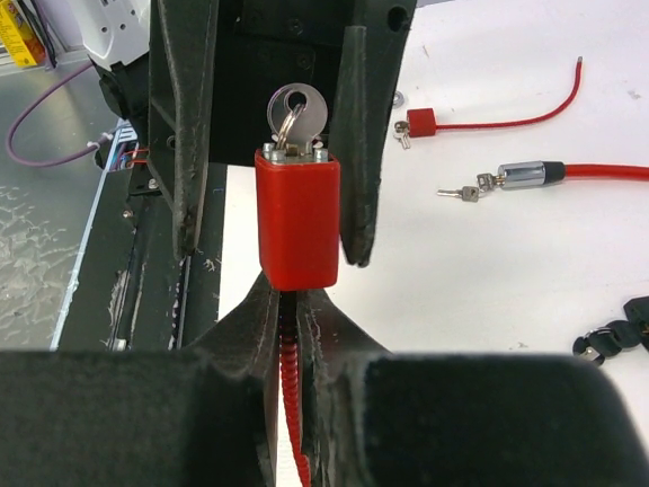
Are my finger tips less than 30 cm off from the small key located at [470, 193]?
No.

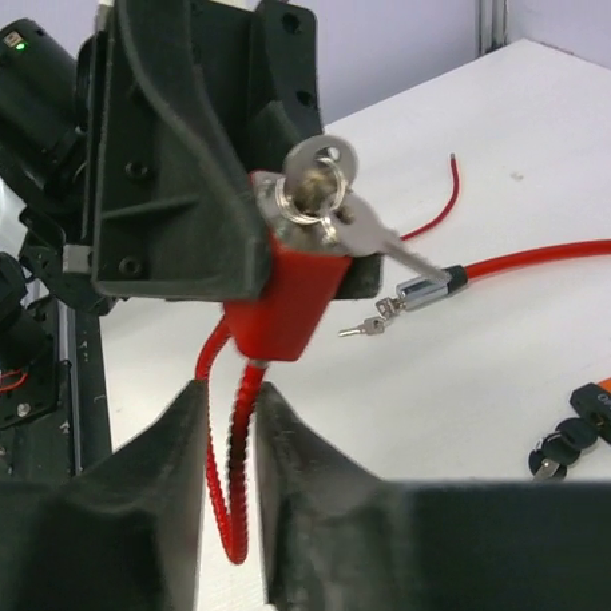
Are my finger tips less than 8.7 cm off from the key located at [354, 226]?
Yes.

